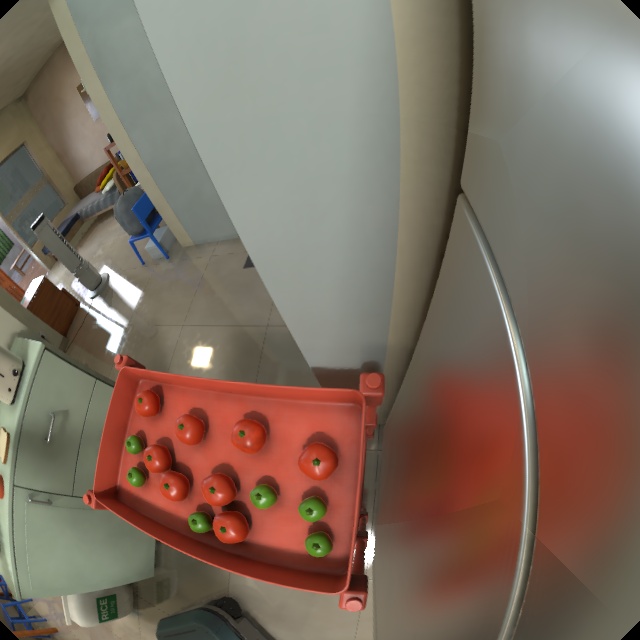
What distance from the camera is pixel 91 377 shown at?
0.696m

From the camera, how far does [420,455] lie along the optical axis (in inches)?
9.80

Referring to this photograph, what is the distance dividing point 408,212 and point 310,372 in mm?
1113

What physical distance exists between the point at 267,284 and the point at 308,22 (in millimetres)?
248

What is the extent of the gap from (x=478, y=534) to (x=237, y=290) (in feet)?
5.433

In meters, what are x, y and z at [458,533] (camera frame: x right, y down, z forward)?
(0.081, 0.125, 0.104)

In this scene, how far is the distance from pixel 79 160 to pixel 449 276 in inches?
223.30

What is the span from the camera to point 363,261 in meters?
0.241

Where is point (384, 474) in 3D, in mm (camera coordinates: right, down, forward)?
(204, 489, 723)

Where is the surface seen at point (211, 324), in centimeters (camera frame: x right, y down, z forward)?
(-65.1, 2.7, 149.8)

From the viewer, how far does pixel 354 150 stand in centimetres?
14.8

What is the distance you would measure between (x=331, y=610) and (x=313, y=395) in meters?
1.139

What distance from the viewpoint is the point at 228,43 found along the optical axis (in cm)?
8.4

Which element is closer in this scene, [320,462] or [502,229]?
[502,229]

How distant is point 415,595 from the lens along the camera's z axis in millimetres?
136

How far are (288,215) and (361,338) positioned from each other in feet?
0.733

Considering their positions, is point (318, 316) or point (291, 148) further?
point (318, 316)

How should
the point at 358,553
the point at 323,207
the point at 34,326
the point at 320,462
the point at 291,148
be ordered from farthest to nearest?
1. the point at 34,326
2. the point at 358,553
3. the point at 320,462
4. the point at 323,207
5. the point at 291,148

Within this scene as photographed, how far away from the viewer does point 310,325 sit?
35.8 cm

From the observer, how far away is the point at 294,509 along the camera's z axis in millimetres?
334

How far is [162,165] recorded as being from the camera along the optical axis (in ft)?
4.294

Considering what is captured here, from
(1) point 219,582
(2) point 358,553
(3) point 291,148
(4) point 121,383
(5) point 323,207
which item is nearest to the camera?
(3) point 291,148

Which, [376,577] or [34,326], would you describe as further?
[34,326]
